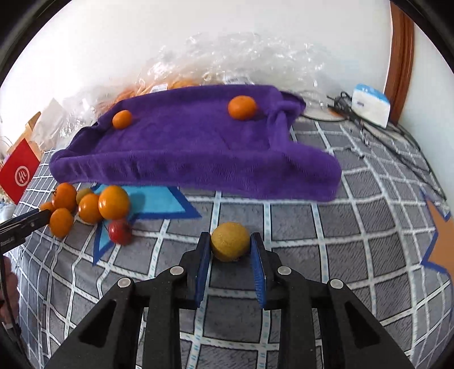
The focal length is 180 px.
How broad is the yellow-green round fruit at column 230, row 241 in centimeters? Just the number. 2.5
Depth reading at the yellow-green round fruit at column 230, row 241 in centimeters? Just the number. 10.8
